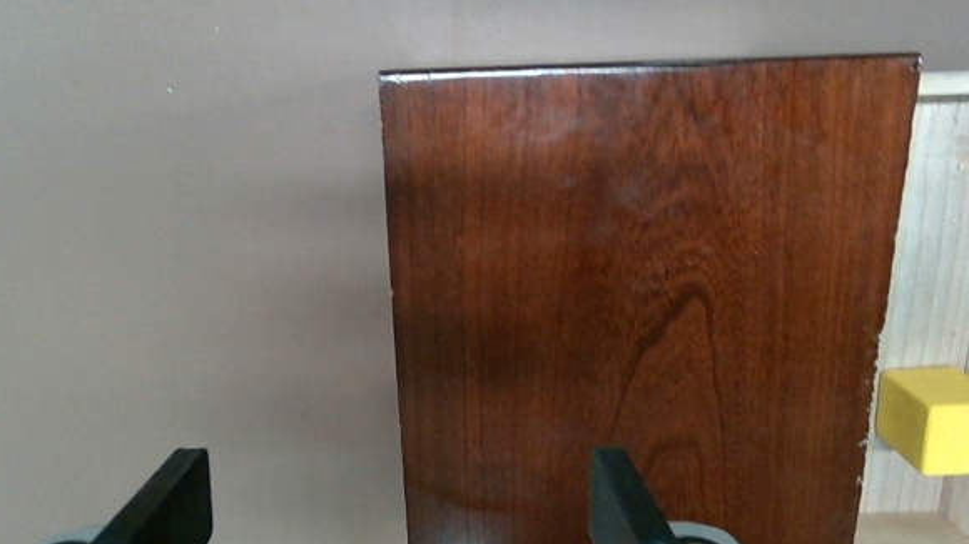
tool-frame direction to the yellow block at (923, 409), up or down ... Down.
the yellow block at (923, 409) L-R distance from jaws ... 0.310 meters to the right.
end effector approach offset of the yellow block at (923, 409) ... 0.229 meters.
